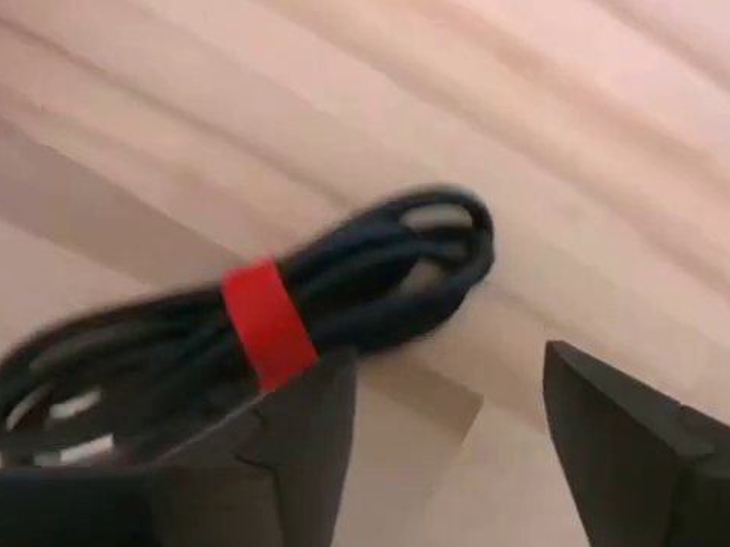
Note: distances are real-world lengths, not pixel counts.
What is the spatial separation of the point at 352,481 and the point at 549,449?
2.18 inches

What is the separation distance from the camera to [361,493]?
0.443ft

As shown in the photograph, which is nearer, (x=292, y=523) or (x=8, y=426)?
(x=292, y=523)

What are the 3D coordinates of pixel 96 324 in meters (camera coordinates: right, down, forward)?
(-0.068, 0.013, 0.131)

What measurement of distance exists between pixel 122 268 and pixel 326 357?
0.255 ft

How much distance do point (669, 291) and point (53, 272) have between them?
6.81 inches

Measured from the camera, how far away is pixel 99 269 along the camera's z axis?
0.141 metres

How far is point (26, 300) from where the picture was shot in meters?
0.141

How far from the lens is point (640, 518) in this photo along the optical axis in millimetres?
67

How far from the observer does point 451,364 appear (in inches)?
5.38

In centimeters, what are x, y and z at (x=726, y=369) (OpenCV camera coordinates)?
(10.5, 2.8, 13.4)

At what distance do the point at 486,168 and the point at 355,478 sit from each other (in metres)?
0.094

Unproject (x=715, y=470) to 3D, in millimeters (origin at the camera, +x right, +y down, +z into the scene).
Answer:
(41, 23, 54)

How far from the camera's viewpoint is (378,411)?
0.447 feet

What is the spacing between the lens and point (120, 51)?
0.142 meters

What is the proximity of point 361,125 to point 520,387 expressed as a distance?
8.6cm

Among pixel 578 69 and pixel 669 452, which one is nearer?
pixel 669 452

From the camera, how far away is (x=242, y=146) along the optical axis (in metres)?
0.141

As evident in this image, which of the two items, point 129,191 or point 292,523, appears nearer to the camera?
point 292,523

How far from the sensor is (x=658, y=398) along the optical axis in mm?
74

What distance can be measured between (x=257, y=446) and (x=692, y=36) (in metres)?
0.166
